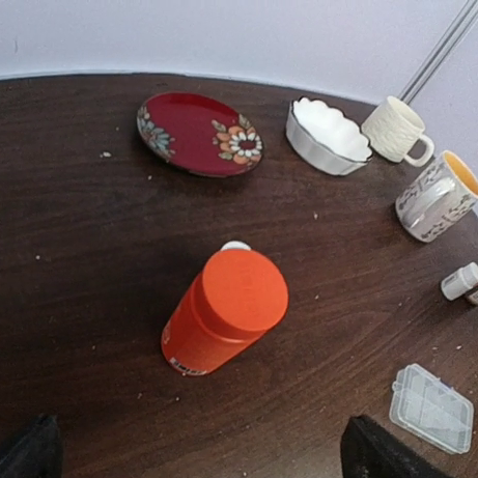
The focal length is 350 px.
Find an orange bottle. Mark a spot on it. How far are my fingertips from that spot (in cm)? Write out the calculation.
Where the fingertips would meet: pixel (203, 440), depth ≈ 9.3 cm
Orange bottle: pixel (236, 300), depth ≈ 18.2 cm
Forward = object depth - fingertip depth = 18.2 - 9.3 = 8.9 cm
Right of the fingertips ≈ 1.9 cm
Down from the fingertips ≈ -3.2 cm
Straight-line distance = √(forward² + right² + down²) = √(8.9² + 1.9² + (-3.2)²) = 9.6 cm
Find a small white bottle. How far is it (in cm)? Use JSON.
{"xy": [467, 277], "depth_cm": 37.9}
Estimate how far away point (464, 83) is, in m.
0.600
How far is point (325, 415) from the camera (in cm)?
27.4
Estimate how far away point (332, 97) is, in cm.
63.1
